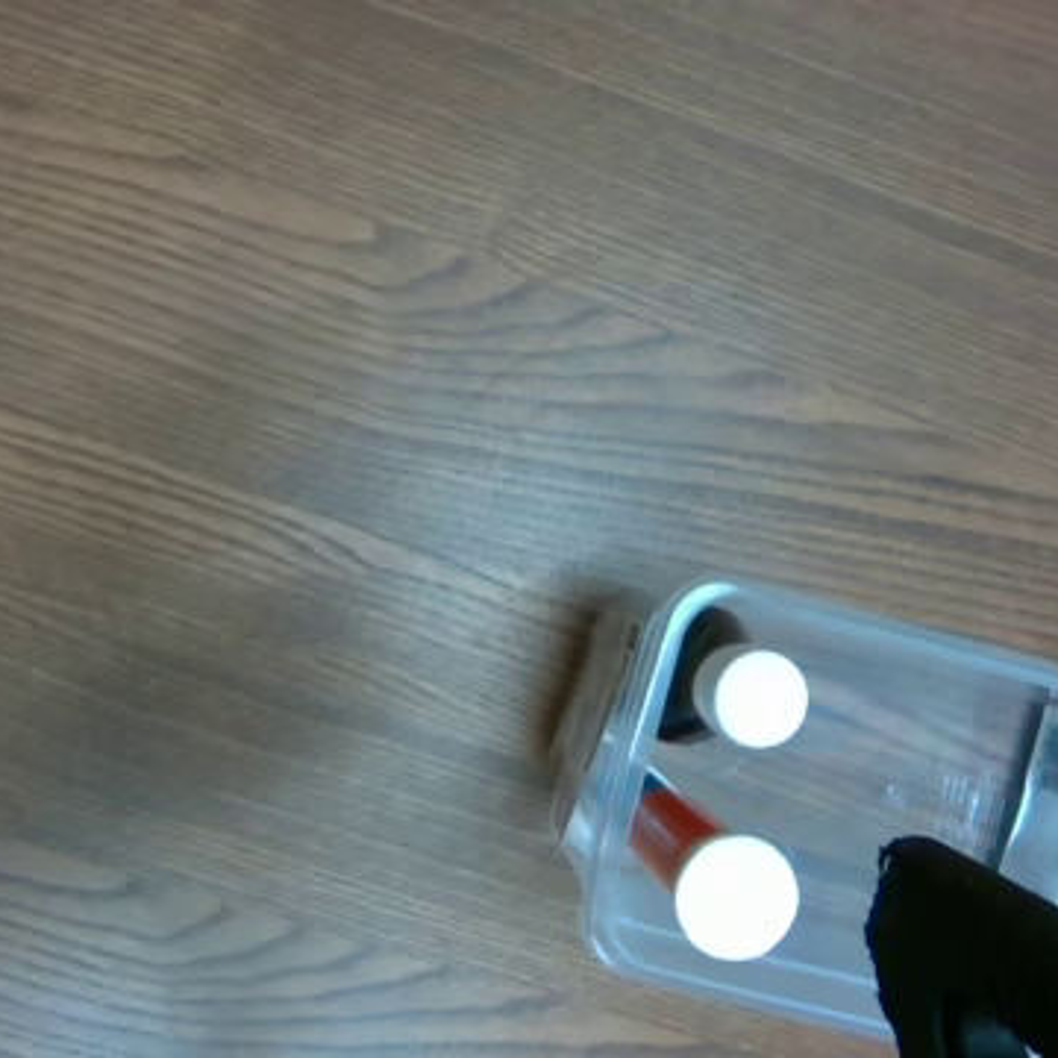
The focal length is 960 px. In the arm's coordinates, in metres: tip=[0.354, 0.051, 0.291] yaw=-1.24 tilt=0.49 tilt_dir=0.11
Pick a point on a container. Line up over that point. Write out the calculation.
Container: at (921, 753)
Spot straight below the gripper: (322, 632)
Error right in the picture ≈ 0.262 m
Error up in the picture ≈ -0.054 m
Picture right, in the arm's axes = (cos(yaw), sin(yaw)) = (cos(-1.24), sin(-1.24)) = (0.325, -0.946)
Picture up, in the arm's axes = (-sin(yaw), cos(yaw)) = (0.946, 0.325)
Move = error right × picture right + error up × picture up = 0.262 × (0.325, -0.946) + (-0.054) × (0.946, 0.325) = (0.034, -0.265) m
New position = tip + move = (0.354, 0.051) + (0.034, -0.265) = (0.388, -0.214) m
Length of the move = √(0.034² + (-0.265)²) = 0.267 m
Lined up already (within 0.02 m)? 0.267 ≥ 0.02, so no
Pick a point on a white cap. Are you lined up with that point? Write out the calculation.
White cap: at (739, 886)
Spot straight below the gripper: (322, 632)
Error right in the picture ≈ 0.111 m
Error up in the picture ≈ -0.059 m
Picture right, in the arm's axes = (cos(yaw), sin(yaw)) = (cos(-1.24), sin(-1.24)) = (0.325, -0.946)
Picture up, in the arm's axes = (-sin(yaw), cos(yaw)) = (0.946, 0.325)
Move = error right × picture right + error up × picture up = 0.111 × (0.325, -0.946) + (-0.059) × (0.946, 0.325) = (-0.020, -0.124) m
New position = tip + move = (0.354, 0.051) + (-0.020, -0.124) = (0.334, -0.073) m
Length of the move = √((-0.020)² + (-0.124)²) = 0.126 m
Lined up (within 0.02 m)? 0.126 ≥ 0.02, so no
